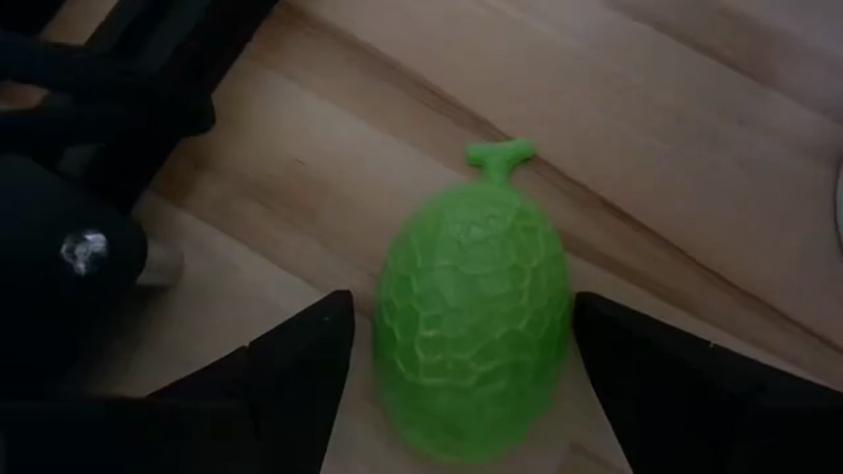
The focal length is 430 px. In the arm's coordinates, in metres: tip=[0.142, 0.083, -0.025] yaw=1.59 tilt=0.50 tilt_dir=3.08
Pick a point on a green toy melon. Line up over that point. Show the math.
Green toy melon: at (472, 317)
Spot straight below the gripper: (463, 315)
Gap right in the picture ≈ -0.001 m
Gap up in the picture ≈ 0.000 m
Picture right, in the arm's axes = (cos(yaw), sin(yaw)) = (cos(1.59), sin(1.59)) = (-0.019, 1.000)
Picture up, in the arm's axes = (-sin(yaw), cos(yaw)) = (-1.000, -0.019)
Move = gap right * picture right + gap up * picture up = -0.001 * (-0.019, 1.000) + 0.000 * (-1.000, -0.019) = (0.000, -0.001) m
New position = tip + move = (0.142, 0.083) + (0.000, -0.001) = (0.142, 0.082) m
Length of the move = sqrt(0.000^2 + (-0.001)^2) = 0.001 m
Lined up to begin with (within 0.02 m)? 0.001 < 0.02, so yes
